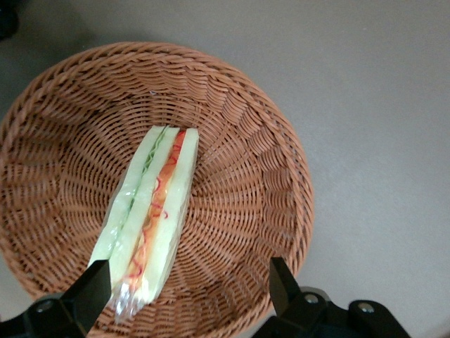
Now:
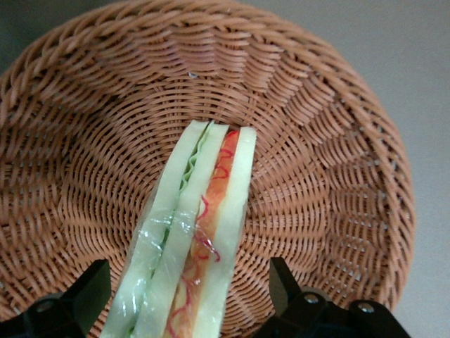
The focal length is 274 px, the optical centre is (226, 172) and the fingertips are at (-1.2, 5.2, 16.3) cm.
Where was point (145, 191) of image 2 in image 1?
[121, 179]
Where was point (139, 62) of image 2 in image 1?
[112, 86]
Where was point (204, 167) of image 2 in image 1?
[159, 158]
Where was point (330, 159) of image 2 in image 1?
[257, 149]
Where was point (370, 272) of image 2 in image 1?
[288, 230]
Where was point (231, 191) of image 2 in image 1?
[177, 172]
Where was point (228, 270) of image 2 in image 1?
[173, 223]
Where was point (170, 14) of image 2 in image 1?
[129, 54]
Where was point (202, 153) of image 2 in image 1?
[158, 148]
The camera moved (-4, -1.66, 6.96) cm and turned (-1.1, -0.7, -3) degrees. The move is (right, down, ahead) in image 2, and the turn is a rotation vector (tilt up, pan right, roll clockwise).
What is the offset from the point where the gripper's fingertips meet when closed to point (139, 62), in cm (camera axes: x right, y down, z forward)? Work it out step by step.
Match in image 1: (112, 86)
Lens distortion: small, but the shift is too small to rely on once the turn is undone
Estimated depth ≈ 17.6 cm
Right of the camera = (x - centre x) · depth / focal length = (139 - 226) · 17.6 / 274 = -5.6 cm
Down from the camera = (y - centre y) · depth / focal length = (62 - 172) · 17.6 / 274 = -7.1 cm
From the fingertips = (right, down, depth) - fingertips = (-5.6, -7.1, 17.6) - (-1.2, 5.2, 16.3) = (-4.4, -12.3, 1.3) cm
Between the fingers? no
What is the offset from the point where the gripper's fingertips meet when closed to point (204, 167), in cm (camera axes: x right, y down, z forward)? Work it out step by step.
Match in image 1: (159, 158)
Lens distortion: small
Without the rotation = (159, 158) rotated by (1.1, 0.7, 3) degrees = (163, 149)
Disparity in x = 163 - 204 = -41 px
Pixels from centre = 163 - 226 = -63 px
Depth = (focal length · move right - pixels from centre · move ahead) / disparity = (274 · (-4) - (-63) · 6.96) / (-41) = (-1096 - (-438.48)) / (-41) = -657.52 / (-41) = 16.0 cm
Right of the camera = (x - centre x) · depth / focal length = (204 - 226) · 16.0 / 274 = -1.3 cm
Down from the camera = (y - centre y) · depth / focal length = (167 - 172) · 16.0 / 274 = -0.3 cm
From the fingertips = (right, down, depth) - fingertips = (-1.3, -0.3, 16.0) - (-1.2, 5.2, 16.3) = (-0.1, -5.5, -0.3) cm
Between the fingers? no
